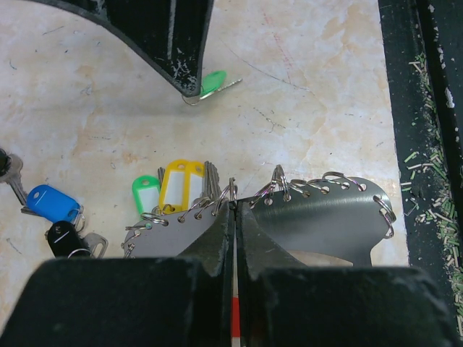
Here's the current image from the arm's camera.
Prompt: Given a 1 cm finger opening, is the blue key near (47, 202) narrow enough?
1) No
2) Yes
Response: 1) No

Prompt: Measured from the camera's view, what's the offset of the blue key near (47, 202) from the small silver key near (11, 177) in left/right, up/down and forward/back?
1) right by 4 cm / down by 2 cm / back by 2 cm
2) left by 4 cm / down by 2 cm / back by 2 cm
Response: 1) right by 4 cm / down by 2 cm / back by 2 cm

